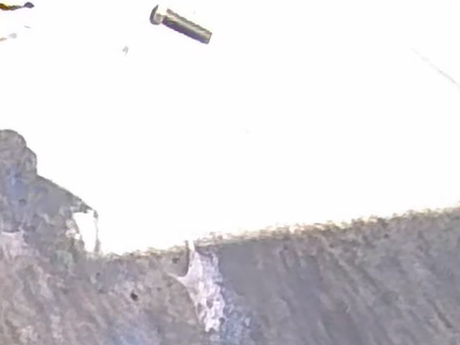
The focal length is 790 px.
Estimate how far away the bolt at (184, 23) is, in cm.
58.1
